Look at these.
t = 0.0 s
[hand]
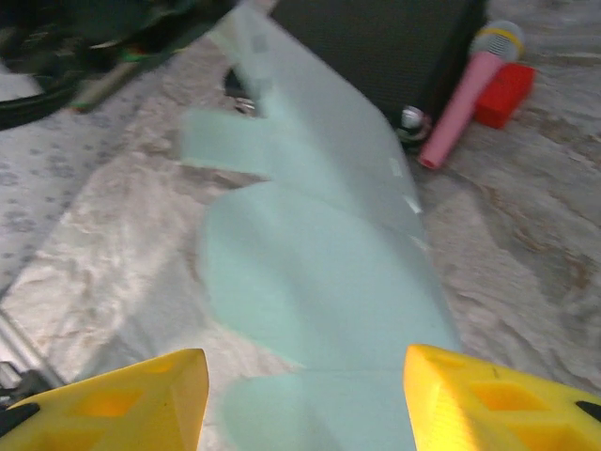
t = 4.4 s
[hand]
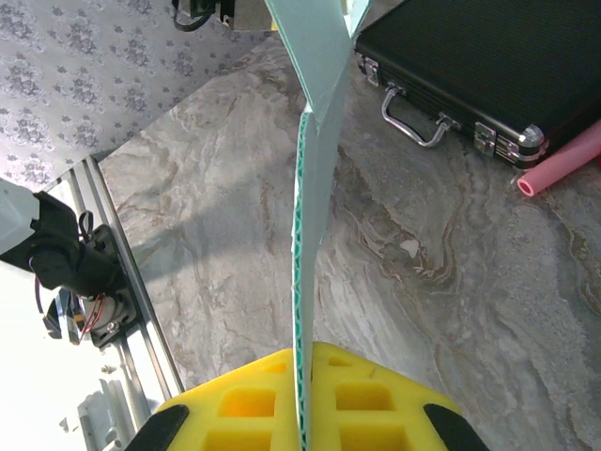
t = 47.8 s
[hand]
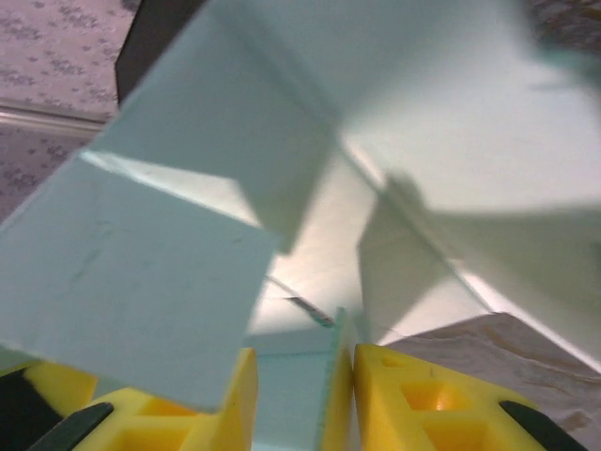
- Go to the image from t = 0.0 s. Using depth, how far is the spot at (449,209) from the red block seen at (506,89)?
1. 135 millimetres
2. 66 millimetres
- 1. 135 millimetres
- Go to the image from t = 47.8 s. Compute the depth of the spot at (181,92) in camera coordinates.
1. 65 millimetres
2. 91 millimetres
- 1. 65 millimetres
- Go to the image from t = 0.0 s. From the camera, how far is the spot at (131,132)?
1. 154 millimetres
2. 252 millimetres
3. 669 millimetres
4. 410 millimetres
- 3. 669 millimetres
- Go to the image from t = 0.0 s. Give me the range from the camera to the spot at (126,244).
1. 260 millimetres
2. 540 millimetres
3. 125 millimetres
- 2. 540 millimetres
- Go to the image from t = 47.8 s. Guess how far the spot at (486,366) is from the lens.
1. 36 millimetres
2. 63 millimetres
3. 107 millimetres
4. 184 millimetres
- 4. 184 millimetres
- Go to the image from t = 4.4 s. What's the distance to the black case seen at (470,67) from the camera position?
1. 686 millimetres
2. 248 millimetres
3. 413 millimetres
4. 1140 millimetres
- 3. 413 millimetres
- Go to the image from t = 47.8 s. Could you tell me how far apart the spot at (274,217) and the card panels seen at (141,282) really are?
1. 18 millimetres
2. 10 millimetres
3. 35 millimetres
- 3. 35 millimetres
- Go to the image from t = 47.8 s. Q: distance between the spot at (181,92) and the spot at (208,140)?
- 10 millimetres
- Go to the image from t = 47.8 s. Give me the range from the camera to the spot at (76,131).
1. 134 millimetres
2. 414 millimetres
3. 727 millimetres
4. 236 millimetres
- 3. 727 millimetres
